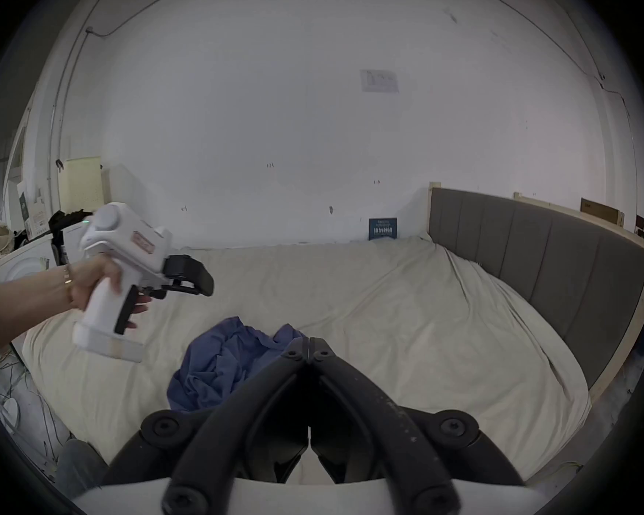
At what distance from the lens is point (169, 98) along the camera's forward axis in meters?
0.883

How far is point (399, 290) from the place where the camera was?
605 millimetres

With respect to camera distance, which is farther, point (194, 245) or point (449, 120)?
point (194, 245)

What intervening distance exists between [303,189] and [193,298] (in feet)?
2.692

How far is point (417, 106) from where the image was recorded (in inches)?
37.15

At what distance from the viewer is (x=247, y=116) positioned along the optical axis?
0.978m

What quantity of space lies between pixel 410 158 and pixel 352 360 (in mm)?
1129

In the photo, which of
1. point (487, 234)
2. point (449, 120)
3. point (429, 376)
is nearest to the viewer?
point (429, 376)

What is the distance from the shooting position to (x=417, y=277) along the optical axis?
664 mm

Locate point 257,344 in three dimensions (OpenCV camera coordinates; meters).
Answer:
(-0.139, 0.191, 0.418)

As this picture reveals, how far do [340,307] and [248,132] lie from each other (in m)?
1.084

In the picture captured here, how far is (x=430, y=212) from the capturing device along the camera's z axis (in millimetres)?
1060

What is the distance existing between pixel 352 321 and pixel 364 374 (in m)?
0.155

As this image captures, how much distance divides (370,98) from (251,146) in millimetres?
749

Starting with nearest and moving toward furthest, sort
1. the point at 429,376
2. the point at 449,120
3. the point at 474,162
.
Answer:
the point at 429,376 → the point at 449,120 → the point at 474,162

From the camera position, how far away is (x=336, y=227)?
120.8 centimetres

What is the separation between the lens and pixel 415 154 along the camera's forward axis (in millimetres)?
1050

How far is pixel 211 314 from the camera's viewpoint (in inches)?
20.61

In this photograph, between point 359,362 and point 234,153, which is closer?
point 359,362

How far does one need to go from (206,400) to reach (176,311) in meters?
0.353

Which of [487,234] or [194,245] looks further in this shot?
[194,245]

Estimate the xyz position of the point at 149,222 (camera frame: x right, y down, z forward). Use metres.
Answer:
(-1.302, -0.252, 1.197)

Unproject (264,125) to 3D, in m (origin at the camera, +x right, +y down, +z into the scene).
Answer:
(-0.322, -0.753, 1.003)
